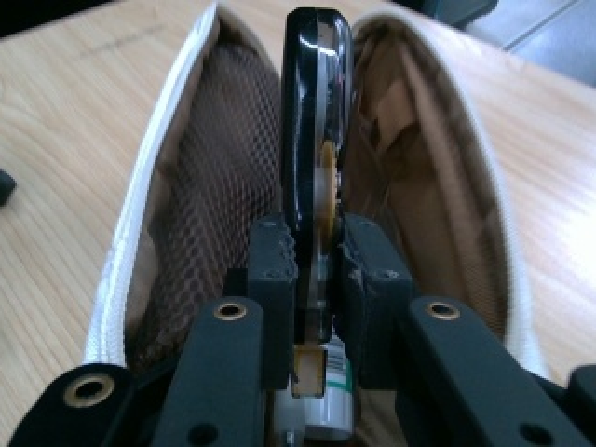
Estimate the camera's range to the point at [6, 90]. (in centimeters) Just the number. 30.3
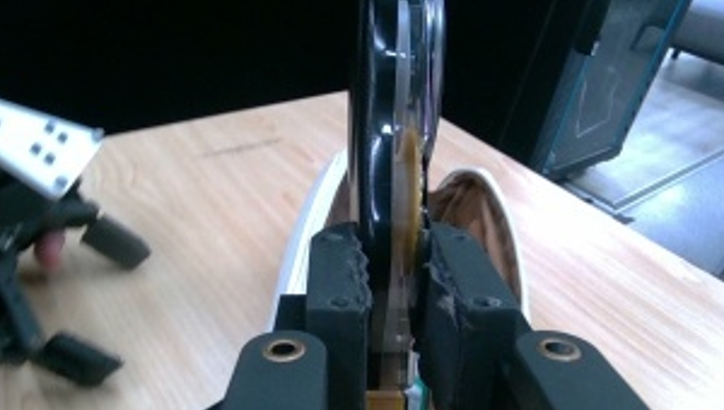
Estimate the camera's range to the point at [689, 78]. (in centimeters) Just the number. 299.3
